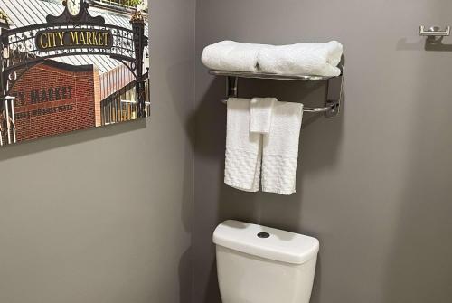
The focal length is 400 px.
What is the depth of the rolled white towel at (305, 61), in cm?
126.8
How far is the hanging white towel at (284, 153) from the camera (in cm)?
141.8
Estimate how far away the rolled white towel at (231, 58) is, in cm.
135.3
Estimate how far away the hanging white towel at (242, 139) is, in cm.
147.9
